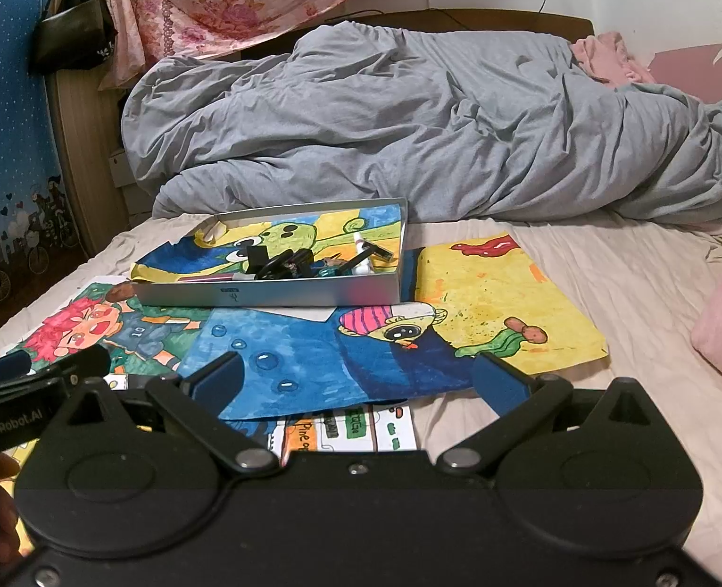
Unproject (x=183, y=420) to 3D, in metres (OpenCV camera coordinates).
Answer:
(-0.040, 0.029, 0.068)

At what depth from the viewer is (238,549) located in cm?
3.5

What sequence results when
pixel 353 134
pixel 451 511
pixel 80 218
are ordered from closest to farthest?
pixel 451 511 → pixel 353 134 → pixel 80 218

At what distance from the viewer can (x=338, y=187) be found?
596mm

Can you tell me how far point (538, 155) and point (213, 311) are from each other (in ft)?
1.683

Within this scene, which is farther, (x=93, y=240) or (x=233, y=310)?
(x=93, y=240)

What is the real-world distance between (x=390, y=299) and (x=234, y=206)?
18.08 inches

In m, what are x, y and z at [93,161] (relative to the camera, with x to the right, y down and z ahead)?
(-1.079, -0.518, 1.022)

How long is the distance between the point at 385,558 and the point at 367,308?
309 mm

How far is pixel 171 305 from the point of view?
387 mm

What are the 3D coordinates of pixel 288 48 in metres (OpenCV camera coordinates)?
(-0.274, -0.905, 1.047)

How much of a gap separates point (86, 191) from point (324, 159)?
1.105 m

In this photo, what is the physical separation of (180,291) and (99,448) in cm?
36.3

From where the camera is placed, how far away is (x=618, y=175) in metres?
0.427

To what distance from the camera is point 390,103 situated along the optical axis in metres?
0.618

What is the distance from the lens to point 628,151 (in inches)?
16.58

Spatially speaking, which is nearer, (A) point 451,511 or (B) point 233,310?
(A) point 451,511

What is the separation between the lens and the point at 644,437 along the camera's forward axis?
0.048m

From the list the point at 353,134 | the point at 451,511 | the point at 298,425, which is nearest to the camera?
the point at 451,511

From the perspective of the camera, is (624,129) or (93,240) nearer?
(624,129)

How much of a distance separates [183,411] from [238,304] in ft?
1.010

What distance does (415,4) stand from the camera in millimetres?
1042

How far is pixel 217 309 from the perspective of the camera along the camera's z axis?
370mm
